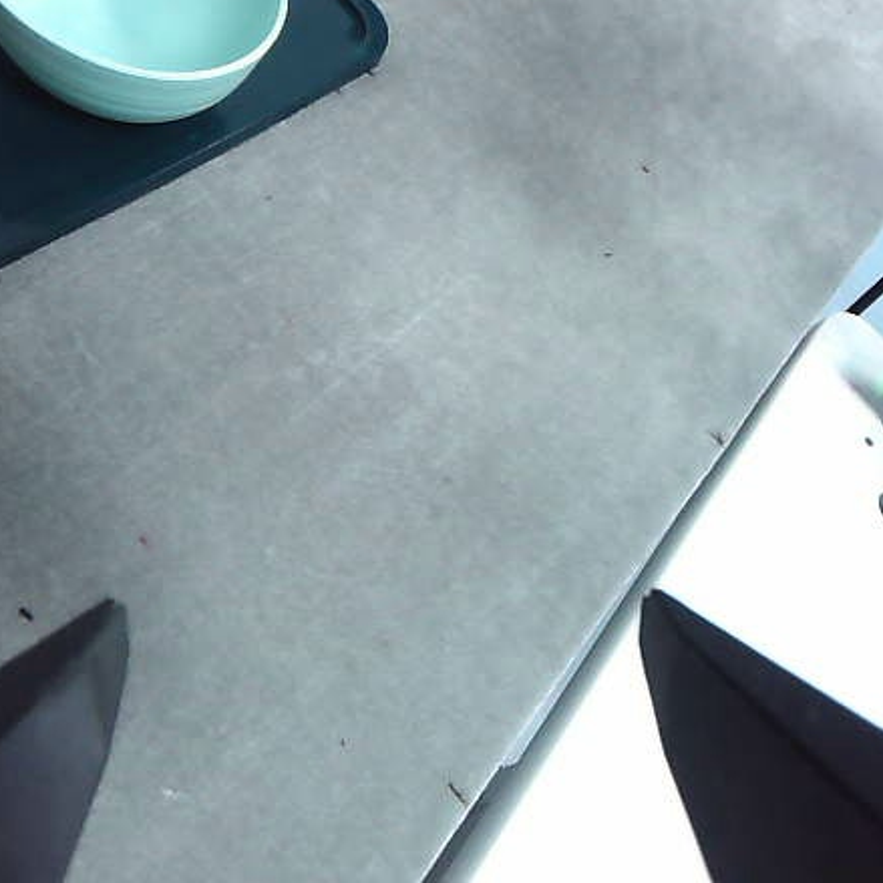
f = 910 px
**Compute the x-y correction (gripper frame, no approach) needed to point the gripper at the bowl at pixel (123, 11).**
4.6 in left; 3.6 in up

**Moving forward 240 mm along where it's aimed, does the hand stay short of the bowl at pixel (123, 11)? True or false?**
true

